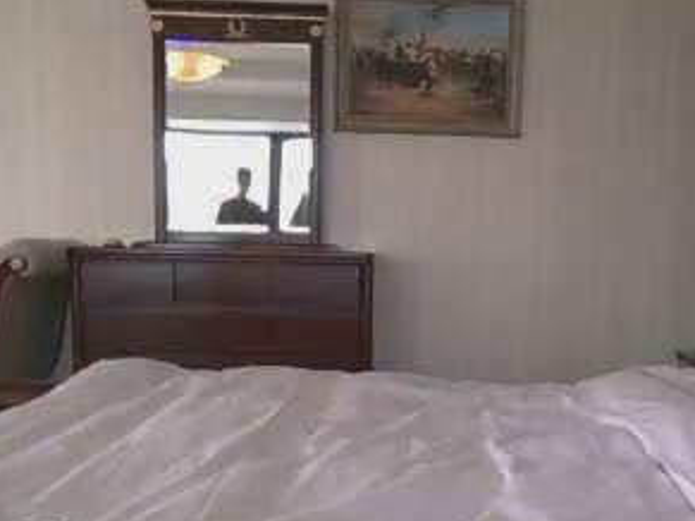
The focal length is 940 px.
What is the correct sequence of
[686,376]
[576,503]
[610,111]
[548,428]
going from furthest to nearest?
[610,111], [686,376], [548,428], [576,503]

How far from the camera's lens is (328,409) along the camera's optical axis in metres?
1.663

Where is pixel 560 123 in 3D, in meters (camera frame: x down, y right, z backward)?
(-0.576, 0.901, -3.968)

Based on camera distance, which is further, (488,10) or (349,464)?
(488,10)

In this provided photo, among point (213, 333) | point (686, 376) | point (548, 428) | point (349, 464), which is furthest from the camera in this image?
point (213, 333)

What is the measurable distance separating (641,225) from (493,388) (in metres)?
2.171

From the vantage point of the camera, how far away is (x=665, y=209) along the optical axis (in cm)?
394.8

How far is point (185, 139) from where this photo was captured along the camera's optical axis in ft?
13.138

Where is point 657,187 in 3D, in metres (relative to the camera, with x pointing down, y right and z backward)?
(-0.315, 1.331, -3.949)

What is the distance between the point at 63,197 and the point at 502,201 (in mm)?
1812

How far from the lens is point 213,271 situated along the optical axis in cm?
356.6

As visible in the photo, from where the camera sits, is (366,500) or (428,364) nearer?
(366,500)

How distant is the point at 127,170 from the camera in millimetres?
4034

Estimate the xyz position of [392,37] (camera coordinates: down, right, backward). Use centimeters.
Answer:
(-90.5, 19.8, -398.1)

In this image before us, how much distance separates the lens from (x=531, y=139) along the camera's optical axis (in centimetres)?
397.4

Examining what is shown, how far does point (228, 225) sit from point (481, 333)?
1.152 m

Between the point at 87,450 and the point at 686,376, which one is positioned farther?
the point at 686,376

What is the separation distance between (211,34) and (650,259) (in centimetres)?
204.2

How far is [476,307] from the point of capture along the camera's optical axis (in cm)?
399.0

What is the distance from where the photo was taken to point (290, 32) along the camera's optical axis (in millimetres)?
3965

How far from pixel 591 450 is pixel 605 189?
281.8 cm

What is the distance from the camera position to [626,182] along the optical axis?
3957mm

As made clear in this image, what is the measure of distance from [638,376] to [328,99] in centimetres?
243.8
